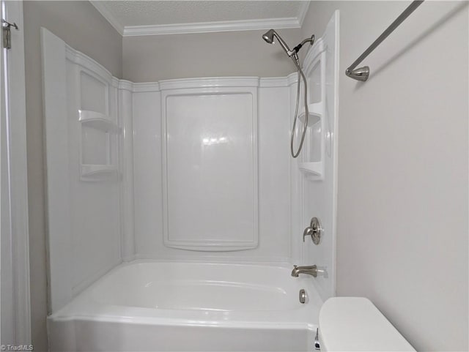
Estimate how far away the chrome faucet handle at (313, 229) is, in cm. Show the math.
Edge pixels: (318, 218), (312, 241)
True size ≈ 14.1 cm
Size in the image = sqrt((318 - 312)^2 + (241 - 218)^2) = 24 px
Focal length ≈ 260 px
Depth = focal length * true size / size in the image = 260 * 14.1 / 24 = 152.8 cm
